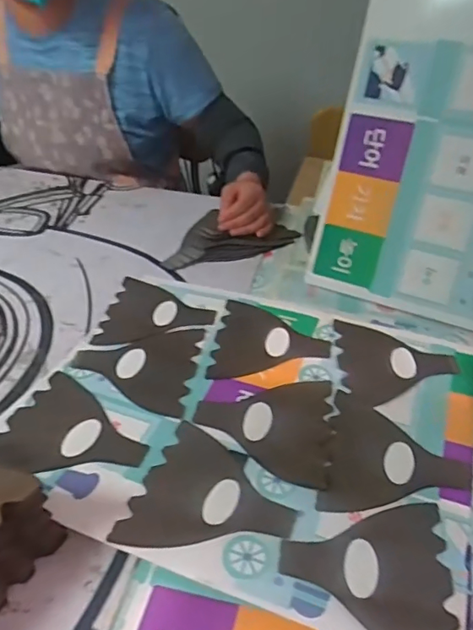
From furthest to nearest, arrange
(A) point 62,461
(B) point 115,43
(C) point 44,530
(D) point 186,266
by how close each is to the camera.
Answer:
(B) point 115,43 > (D) point 186,266 > (A) point 62,461 > (C) point 44,530

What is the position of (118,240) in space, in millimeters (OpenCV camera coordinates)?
(-192, -121, 875)

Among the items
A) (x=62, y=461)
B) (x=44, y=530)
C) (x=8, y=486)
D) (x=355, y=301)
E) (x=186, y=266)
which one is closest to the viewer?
(x=8, y=486)

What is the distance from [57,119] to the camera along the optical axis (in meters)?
1.022

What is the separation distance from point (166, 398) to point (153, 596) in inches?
8.54

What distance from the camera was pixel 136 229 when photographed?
898mm

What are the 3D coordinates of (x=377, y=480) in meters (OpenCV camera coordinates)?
(0.140, 0.164, 0.504)

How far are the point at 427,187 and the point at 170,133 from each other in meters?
0.606

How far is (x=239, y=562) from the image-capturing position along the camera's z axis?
0.432 m

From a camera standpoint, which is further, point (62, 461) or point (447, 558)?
point (62, 461)

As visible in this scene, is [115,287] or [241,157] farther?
[241,157]

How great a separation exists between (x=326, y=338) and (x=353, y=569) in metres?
0.305

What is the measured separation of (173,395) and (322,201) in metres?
0.369

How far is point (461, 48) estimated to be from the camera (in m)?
0.628

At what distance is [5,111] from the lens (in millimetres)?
1073

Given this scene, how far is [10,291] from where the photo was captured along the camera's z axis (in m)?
0.755

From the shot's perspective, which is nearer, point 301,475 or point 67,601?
point 67,601

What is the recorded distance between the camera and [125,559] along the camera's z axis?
437 millimetres

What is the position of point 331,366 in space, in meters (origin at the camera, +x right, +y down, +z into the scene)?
(0.115, 0.062, 0.626)

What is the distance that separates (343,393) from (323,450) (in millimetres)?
83

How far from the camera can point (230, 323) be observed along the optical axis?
2.260 ft

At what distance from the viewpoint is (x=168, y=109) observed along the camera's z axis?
1.040 meters

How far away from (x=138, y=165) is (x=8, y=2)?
359mm
